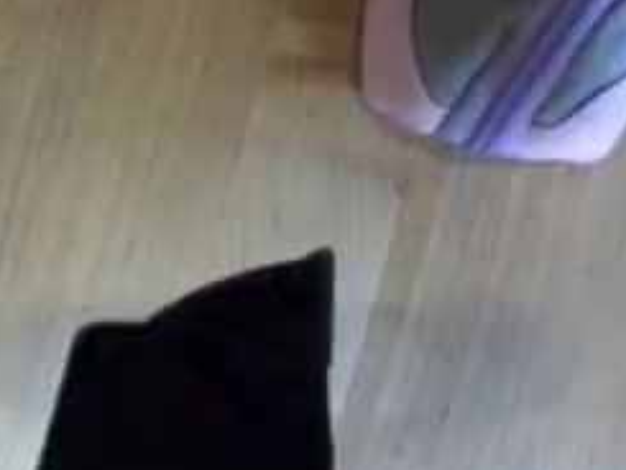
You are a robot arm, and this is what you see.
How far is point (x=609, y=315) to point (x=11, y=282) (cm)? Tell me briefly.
Best guess: 15.9 cm.
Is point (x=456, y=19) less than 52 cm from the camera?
Yes
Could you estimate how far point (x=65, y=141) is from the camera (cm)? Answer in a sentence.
I'd say 24.9 cm.
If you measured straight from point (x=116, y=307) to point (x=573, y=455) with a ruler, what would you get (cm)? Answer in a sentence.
They're about 12.6 cm apart.
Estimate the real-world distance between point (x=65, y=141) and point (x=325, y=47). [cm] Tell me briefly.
Somewhere around 7.5 cm.
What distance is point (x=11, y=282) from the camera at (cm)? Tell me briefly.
24.3 cm or so.
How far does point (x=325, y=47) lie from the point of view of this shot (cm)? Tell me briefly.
Roughly 25.7 cm from the viewpoint.
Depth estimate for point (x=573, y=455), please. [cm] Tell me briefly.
Looks like 24.4 cm.
